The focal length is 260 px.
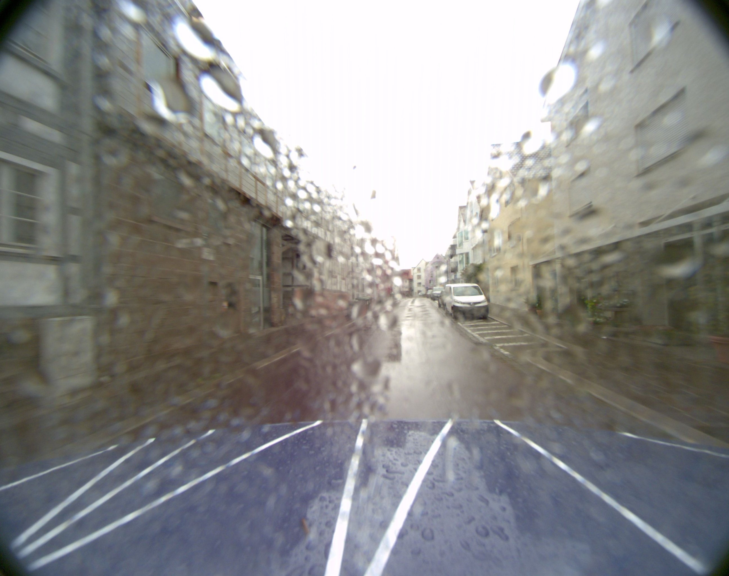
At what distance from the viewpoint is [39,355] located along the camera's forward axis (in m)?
3.46

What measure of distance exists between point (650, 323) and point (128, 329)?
12.0 meters

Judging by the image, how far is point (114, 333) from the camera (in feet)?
15.4

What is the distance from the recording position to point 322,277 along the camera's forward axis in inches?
632

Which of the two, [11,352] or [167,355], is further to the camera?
[167,355]

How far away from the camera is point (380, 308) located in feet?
73.2

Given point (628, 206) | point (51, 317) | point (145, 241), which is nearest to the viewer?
point (51, 317)

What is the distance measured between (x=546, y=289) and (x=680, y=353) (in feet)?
24.6

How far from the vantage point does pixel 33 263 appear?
3.62 m

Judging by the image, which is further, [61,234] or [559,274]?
[559,274]

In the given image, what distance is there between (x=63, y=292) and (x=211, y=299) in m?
3.38

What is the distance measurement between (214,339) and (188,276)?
1897 mm

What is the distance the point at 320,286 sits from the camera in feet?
51.1

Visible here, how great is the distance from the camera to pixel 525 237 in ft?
47.5

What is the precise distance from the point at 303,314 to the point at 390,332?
6.22 m

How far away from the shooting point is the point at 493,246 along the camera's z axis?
21.1 m

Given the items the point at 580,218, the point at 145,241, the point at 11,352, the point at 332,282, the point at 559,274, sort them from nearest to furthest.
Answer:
the point at 11,352 → the point at 145,241 → the point at 580,218 → the point at 559,274 → the point at 332,282

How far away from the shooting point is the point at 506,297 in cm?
1812

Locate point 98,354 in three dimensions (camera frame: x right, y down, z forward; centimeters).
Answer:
(-448, 106, 428)

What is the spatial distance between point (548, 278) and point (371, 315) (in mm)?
10133

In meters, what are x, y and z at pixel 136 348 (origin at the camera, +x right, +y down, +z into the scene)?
(-4.53, 1.13, 5.05)

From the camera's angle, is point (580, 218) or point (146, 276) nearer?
point (146, 276)

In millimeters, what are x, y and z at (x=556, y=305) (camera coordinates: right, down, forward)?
(8721, 644, 11712)
